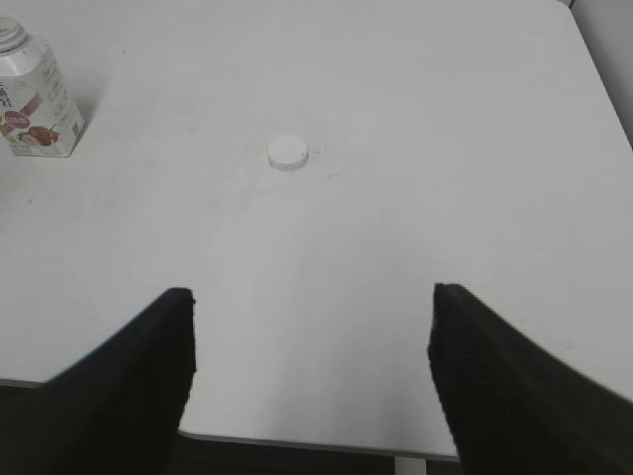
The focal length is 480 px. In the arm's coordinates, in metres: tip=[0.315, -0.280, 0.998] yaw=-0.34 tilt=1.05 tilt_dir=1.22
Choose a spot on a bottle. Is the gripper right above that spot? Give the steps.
Bottle: at (41, 118)
Where the gripper would land: (298, 472)
Gap right in the picture ≈ -0.226 m
Gap up in the picture ≈ 0.272 m
Picture right, in the arm's axes = (cos(yaw), sin(yaw)) = (cos(-0.34), sin(-0.34)) = (0.943, -0.333)
Picture up, in the arm's axes = (-sin(yaw), cos(yaw)) = (0.333, 0.943)
Move = gap right × picture right + gap up × picture up = -0.226 × (0.943, -0.333) + 0.272 × (0.333, 0.943) = (-0.123, 0.332) m
Goal = tip + move = (0.315, -0.280) + (-0.123, 0.332) = (0.192, 0.052) m
Length of the move = √((-0.123)² + 0.332²) = 0.354 m
Lined up (within 0.02 m)? 0.354 ≥ 0.02, so no
